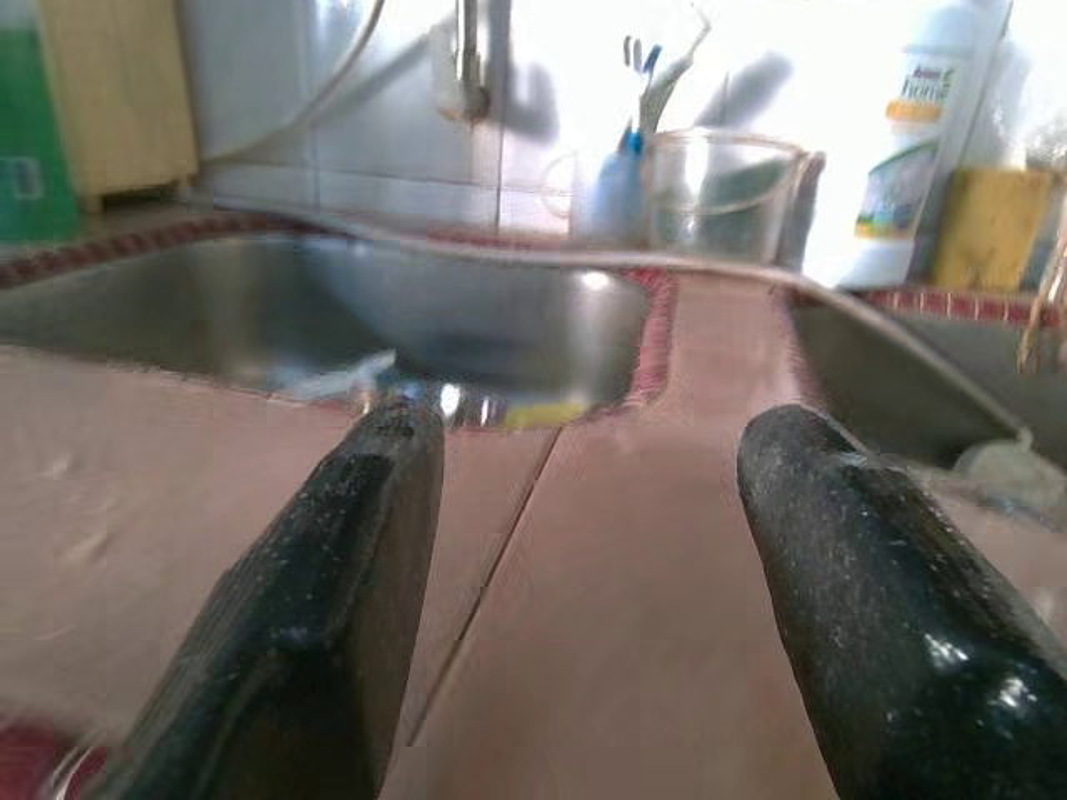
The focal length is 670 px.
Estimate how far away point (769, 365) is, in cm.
33.1
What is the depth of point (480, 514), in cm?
19.5
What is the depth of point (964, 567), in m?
0.061
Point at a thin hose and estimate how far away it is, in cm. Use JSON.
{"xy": [667, 264], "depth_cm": 50.6}
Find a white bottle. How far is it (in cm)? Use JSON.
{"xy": [916, 132], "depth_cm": 45.0}
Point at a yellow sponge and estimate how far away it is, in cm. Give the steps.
Pixel: (989, 225)
Edges: (978, 288), (1006, 168)
Size in pixels = √((1006 − 978)² + (288 − 168)²) = 123 px
True size ≈ 8.9 cm
Depth = focal length × true size ÷ size in pixels = 670 × 8.9 ÷ 123 = 48.5 cm
